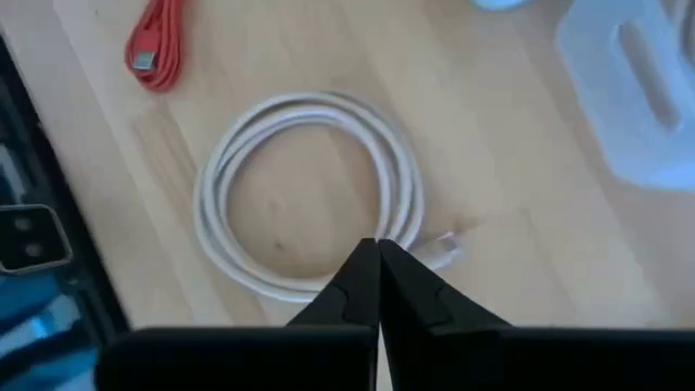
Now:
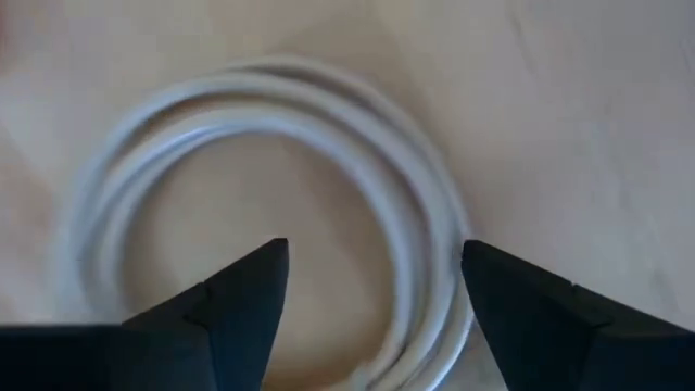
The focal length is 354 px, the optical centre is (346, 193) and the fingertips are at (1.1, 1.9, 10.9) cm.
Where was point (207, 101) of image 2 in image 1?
[296, 103]
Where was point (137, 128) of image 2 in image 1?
[257, 114]
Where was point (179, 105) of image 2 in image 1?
[282, 104]
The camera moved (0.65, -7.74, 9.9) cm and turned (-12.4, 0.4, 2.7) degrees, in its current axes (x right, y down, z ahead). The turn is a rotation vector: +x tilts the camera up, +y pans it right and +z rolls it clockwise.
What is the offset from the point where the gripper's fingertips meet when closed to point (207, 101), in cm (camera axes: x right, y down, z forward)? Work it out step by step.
In image 1: (296, 103)
Lens distortion: small
Corrected for the turn = (296, 103) rotated by (12.4, -0.4, -2.7) degrees = (283, 18)
Shift in y = 18 − 101 = -83 px
Pixels from centre = 18 − 193 = -175 px
Depth = (focal length × move down − pixels from centre × move ahead) / shift = (354 × (-7.74) − (-175) × 9.9) / (-83) = (-2739.96 − (-1732.5)) / (-83) = -1007.46 / (-83) = 12.1 cm
Right of the camera = (x − centre x) × depth / focal length = (207 − 346) × 12.1 / 354 = -4.8 cm
Down from the camera = (y − centre y) × depth / focal length = (101 − 193) × 12.1 / 354 = -3.1 cm
Offset = (right, down, depth) − fingertips = (-4.8, -3.1, 12.1) − (1.1, 1.9, 10.9) = (-5.9, -5.0, 1.2) cm
Between the fingers? no
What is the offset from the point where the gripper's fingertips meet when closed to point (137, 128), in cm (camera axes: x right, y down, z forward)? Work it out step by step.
In image 1: (257, 114)
Lens distortion: small
Corrected for the turn = (257, 114) rotated by (12.4, -0.4, -2.7) degrees = (242, 33)
Shift in x = 242 − 137 = 105 px
Pixels from centre = 242 − 346 = -104 px
Depth = (focal length × move right − pixels from centre × move ahead) / shift = (354 × 0.65 − (-104) × 9.9) / 105 = (230.1 − (-1029.6)) / 105 = 1259.7 / 105 = 12.0 cm
Right of the camera = (x − centre x) × depth / focal length = (137 − 346) × 12.0 / 354 = -7.1 cm
Down from the camera = (y − centre y) × depth / focal length = (128 − 193) × 12.0 / 354 = -2.2 cm
Offset = (right, down, depth) − fingertips = (-7.1, -2.2, 12.0) − (1.1, 1.9, 10.9) = (-8.2, -4.1, 1.1) cm
Between the fingers? no
